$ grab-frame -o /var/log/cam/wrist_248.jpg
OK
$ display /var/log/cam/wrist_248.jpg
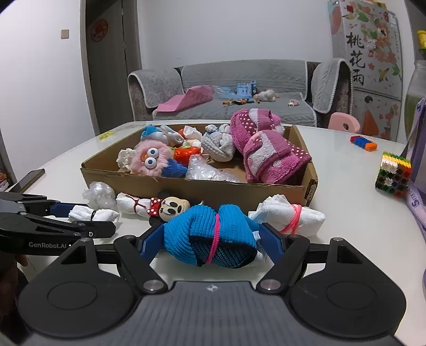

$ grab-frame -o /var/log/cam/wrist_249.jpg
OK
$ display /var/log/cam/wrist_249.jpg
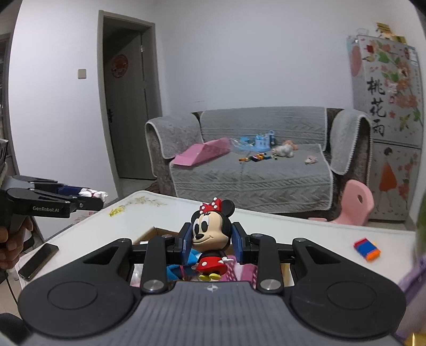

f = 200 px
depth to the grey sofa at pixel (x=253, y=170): 1.2 meters.
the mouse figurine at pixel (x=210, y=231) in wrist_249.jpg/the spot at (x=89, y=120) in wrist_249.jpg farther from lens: The spot at (x=89, y=120) in wrist_249.jpg.
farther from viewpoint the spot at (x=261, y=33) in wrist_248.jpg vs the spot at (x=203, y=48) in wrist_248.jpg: The spot at (x=203, y=48) in wrist_248.jpg.
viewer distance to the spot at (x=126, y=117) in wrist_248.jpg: 2.2 meters.
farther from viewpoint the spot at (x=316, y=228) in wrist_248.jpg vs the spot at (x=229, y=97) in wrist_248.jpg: The spot at (x=229, y=97) in wrist_248.jpg.
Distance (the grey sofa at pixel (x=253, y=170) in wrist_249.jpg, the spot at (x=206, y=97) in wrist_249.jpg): 1.1 meters.
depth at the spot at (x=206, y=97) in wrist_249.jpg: 1.9 meters.
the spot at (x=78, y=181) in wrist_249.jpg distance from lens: 1.4 meters.
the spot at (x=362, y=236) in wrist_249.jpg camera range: 0.4 meters.
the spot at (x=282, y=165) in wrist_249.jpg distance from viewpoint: 1.2 meters.
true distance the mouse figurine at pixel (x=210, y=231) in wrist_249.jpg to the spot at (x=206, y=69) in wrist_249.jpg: 2.0 meters.
